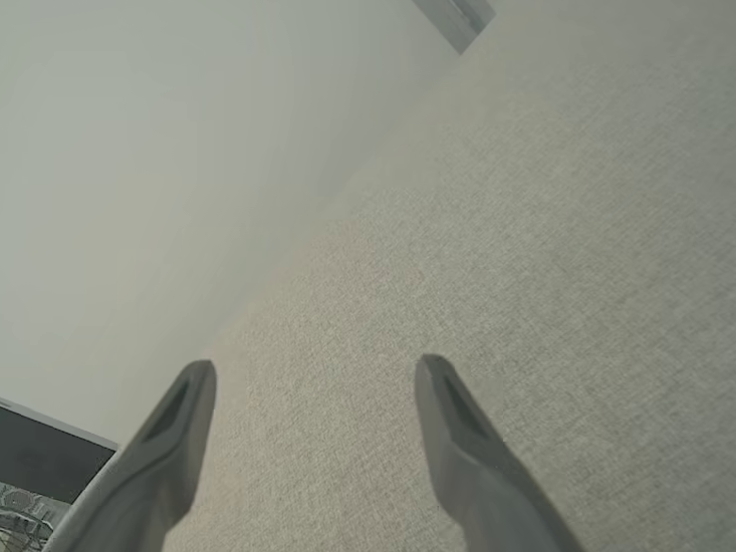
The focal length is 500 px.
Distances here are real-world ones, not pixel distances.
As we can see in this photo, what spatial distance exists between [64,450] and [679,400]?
58.87 inches

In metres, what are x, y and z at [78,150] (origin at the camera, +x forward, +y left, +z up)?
(0.622, 0.385, 0.169)

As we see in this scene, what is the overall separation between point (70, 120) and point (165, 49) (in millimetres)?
155

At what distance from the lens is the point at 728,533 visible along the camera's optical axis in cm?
13.9

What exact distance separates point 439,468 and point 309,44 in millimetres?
639

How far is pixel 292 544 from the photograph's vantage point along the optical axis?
237 mm

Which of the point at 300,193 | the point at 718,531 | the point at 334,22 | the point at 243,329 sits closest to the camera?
the point at 718,531

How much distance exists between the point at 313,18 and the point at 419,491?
23.01 inches

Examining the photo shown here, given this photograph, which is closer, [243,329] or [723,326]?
[723,326]

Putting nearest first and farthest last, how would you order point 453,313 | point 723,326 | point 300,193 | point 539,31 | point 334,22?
1. point 723,326
2. point 453,313
3. point 539,31
4. point 334,22
5. point 300,193

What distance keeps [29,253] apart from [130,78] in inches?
11.86

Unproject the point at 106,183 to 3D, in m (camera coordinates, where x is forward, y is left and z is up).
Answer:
(0.653, 0.362, 0.130)

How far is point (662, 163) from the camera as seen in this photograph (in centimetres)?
21.2

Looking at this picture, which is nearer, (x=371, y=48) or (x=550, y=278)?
(x=550, y=278)

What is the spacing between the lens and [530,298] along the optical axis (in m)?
0.219

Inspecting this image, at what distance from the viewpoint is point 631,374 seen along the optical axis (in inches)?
6.94

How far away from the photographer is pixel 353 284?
0.324m

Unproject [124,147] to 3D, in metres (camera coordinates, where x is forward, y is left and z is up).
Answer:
(0.636, 0.327, 0.174)

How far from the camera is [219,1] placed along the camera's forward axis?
1.905 ft

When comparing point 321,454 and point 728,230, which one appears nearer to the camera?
point 728,230

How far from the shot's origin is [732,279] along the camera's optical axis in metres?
0.170

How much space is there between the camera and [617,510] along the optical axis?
0.158 meters

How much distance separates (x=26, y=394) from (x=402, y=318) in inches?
32.33
